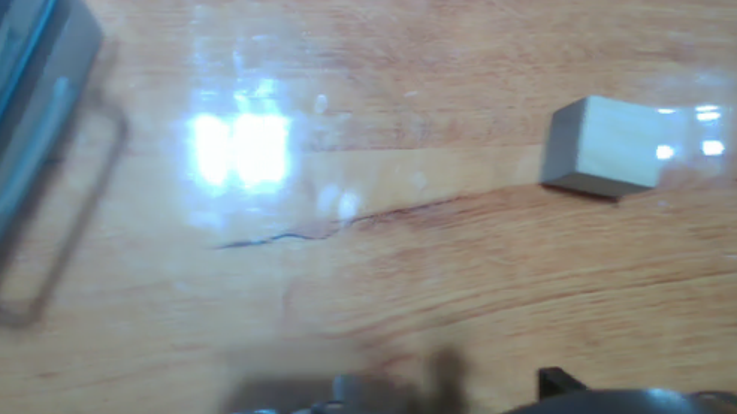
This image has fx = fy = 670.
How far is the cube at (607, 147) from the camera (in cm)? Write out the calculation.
Actual span ≈ 6.5 cm
Edge pixels: (549, 136), (658, 157)
Apparent span = sqrt((658 - 549)^2 + (157 - 136)^2) = 111 px
Distance = focal length * actual span / apparent span = 670 * 6.5 / 111 = 39.2 cm
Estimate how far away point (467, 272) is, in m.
0.438
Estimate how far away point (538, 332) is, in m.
0.444
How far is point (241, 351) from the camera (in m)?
0.419
